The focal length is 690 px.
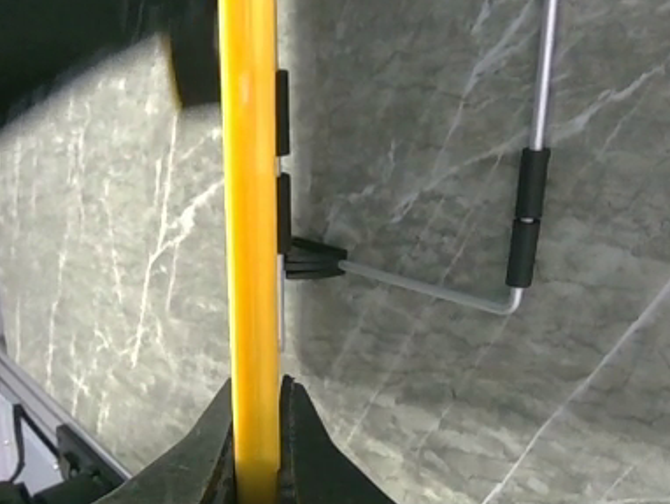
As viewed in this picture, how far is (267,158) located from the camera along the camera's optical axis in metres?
0.085

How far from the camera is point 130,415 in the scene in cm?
57.6

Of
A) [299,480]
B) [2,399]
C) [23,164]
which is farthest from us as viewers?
[2,399]

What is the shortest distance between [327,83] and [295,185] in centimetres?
5.7

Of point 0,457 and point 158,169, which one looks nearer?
point 158,169

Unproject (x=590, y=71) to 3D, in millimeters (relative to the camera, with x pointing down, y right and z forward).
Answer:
(-63, 89, 253)

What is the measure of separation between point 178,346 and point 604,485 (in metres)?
0.314

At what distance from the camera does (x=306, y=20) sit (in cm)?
34.5

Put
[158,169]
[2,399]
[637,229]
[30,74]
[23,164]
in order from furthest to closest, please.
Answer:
[2,399] → [23,164] → [158,169] → [637,229] → [30,74]

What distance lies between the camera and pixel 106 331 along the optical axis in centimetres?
57.7

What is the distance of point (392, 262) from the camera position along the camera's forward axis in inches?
13.16

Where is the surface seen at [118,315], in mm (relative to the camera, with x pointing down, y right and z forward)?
(52, -178, 554)

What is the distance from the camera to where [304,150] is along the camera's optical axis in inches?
14.28

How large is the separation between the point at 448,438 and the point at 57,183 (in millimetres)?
421

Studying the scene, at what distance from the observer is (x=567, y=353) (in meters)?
0.276

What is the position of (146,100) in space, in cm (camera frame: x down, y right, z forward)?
(-10.0, -12.6, 46.1)

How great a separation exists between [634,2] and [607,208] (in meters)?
0.068

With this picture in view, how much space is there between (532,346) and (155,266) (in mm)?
298

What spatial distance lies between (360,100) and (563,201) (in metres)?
0.110

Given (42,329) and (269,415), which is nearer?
(269,415)

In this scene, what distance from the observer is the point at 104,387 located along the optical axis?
604mm

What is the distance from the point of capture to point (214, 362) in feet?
1.521

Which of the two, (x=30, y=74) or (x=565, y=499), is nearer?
(x=30, y=74)
